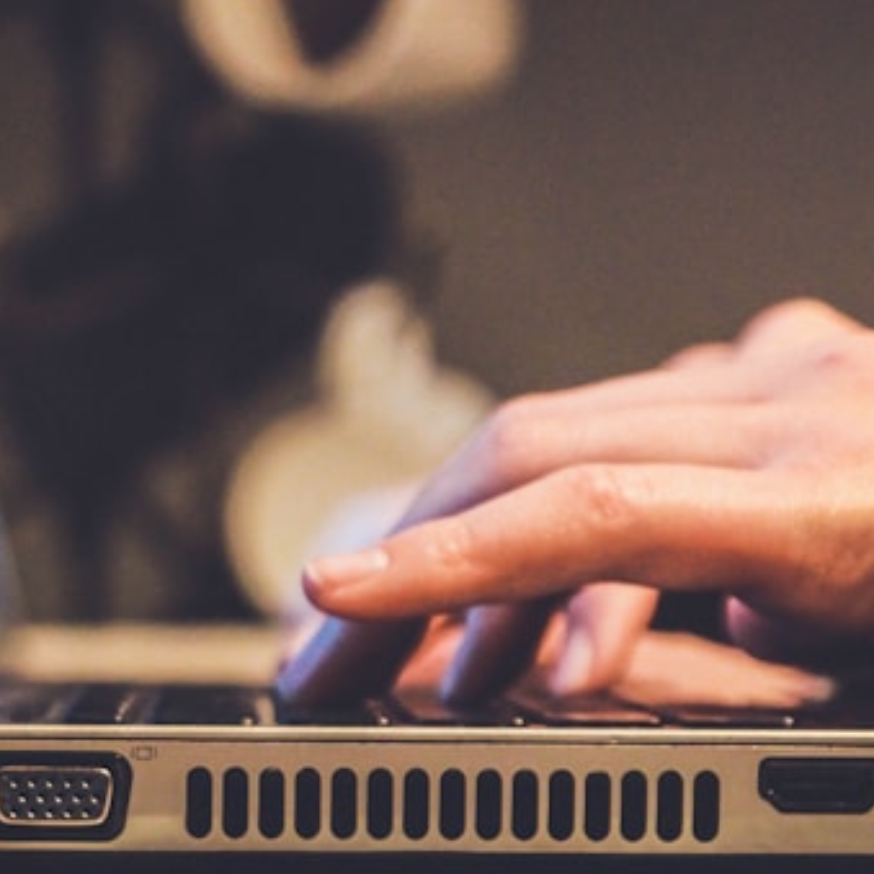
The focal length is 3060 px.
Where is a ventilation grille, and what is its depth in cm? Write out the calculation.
Location: (449, 803)
Opposite edges: (186, 803), (718, 808)
Size in the image = √((718 - 186)² + (808 - 803)²) = 532 px
Physical size ≈ 6.6 cm
Distance from the camera = focal length × physical size / size in the image = 3060 × 6.6 / 532 = 38.0 cm
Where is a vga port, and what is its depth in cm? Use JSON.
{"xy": [50, 795], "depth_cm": 38.1}
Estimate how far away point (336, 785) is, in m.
0.379
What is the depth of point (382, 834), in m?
0.381
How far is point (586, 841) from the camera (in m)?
0.384
